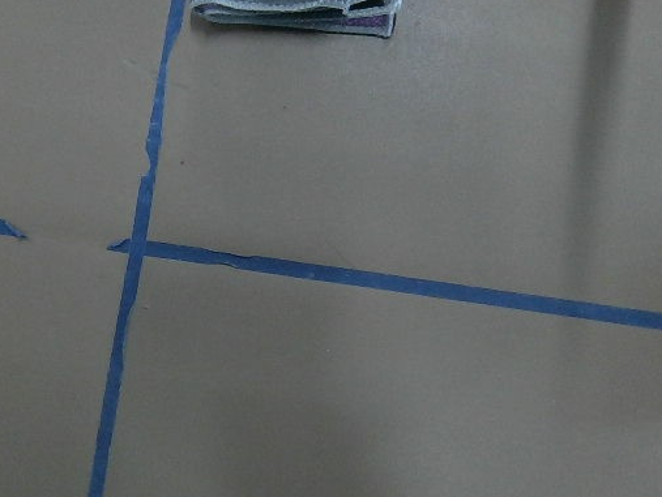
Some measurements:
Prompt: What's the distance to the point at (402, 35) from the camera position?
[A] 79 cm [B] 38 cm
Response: B

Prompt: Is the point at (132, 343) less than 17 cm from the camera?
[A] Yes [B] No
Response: B

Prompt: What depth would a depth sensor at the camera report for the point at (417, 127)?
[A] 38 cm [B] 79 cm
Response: A

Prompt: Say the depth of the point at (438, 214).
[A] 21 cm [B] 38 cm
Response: B

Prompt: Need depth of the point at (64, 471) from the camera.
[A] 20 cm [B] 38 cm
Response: B

